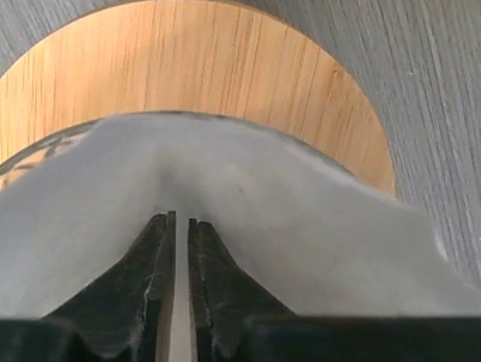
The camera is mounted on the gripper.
1. how far is the white paper coffee filter @ (x=300, y=207) off the gripper centerline, left or right? A rough figure will do.
right by 31 millimetres
2. please estimate depth for the white paper coffee filter @ (x=300, y=207)
A rough figure will do.
140 millimetres
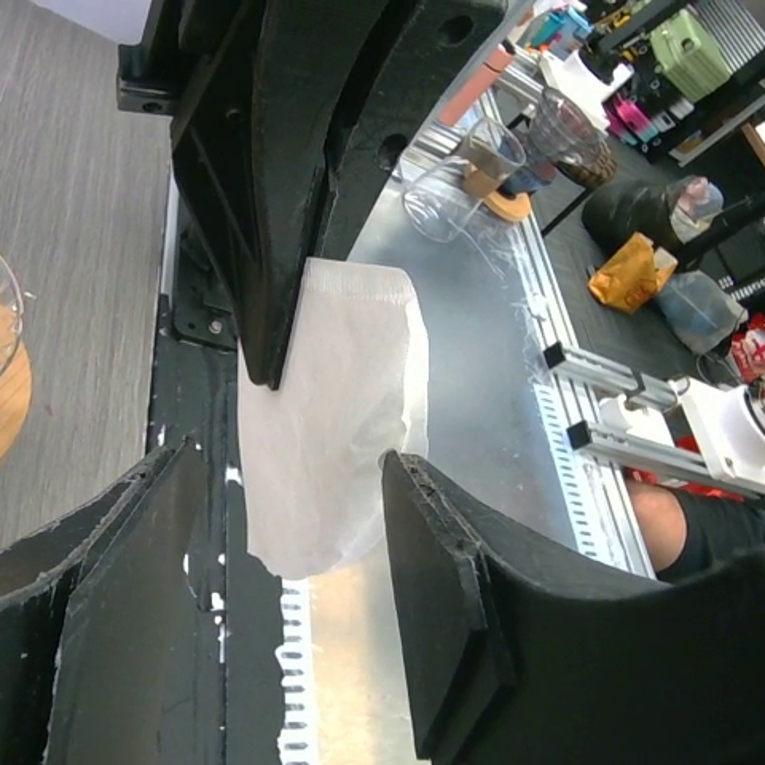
3. how far is the coffee filter @ (x=325, y=400) off the gripper centerline, left or right? A rough figure will do.
right by 10 millimetres
4. please estimate depth for the coffee filter @ (x=325, y=400)
A rough figure will do.
175 millimetres
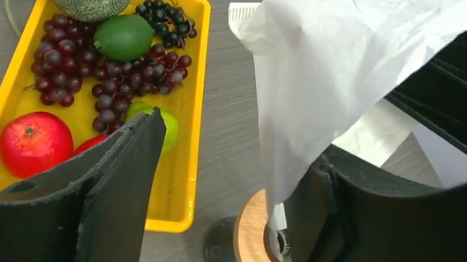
5. how far is the yellow tray @ (x=198, y=89) off the gripper centerline, left or right? A rough figure will do.
left by 35 millimetres
6. please estimate depth for the yellow tray @ (x=198, y=89)
A rough figure will do.
503 millimetres
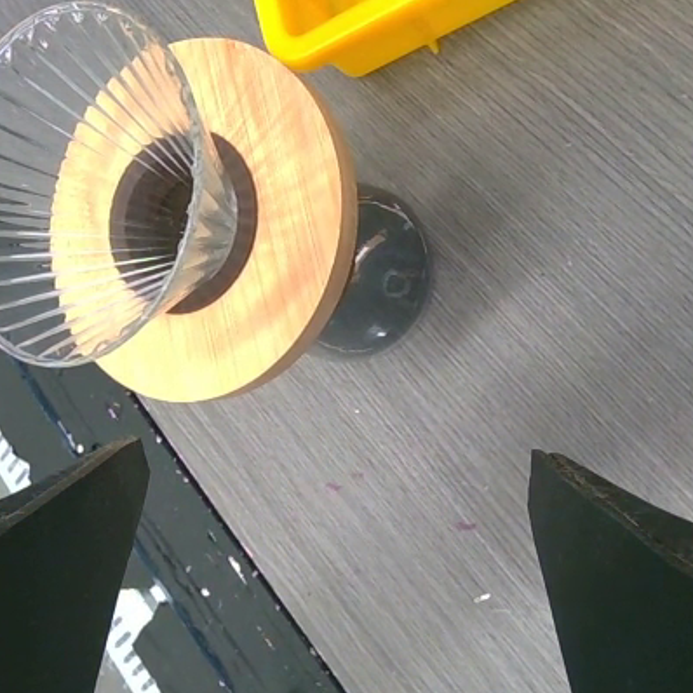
7. how far is the dripper @ (x=74, y=183) off the gripper centerline, left or right? A rough figure will do.
left by 94 millimetres
8. please estimate depth for the dripper @ (x=74, y=183)
A rough figure will do.
241 millimetres
